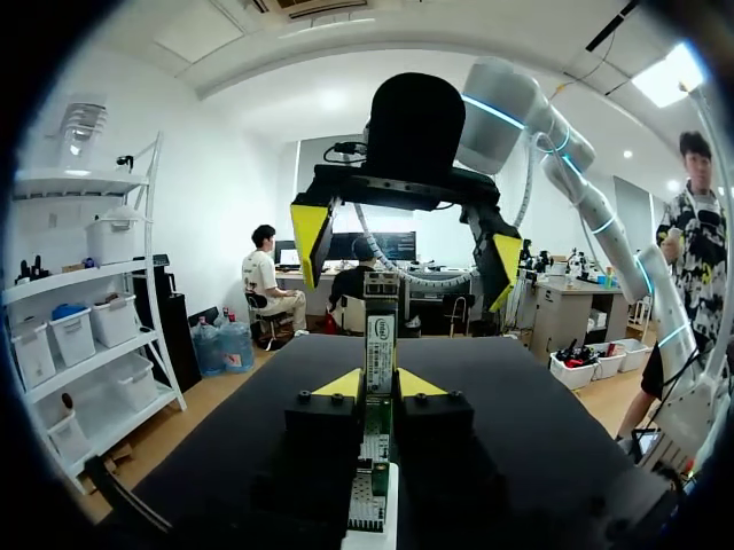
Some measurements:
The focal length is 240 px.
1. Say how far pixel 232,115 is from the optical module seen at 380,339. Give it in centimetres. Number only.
302.1
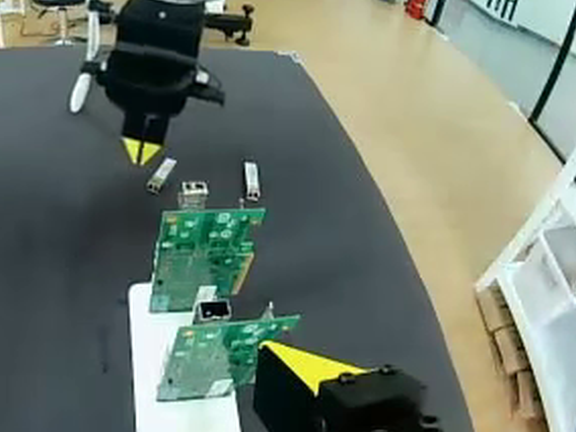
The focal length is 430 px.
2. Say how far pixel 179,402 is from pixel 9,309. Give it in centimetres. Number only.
16.9
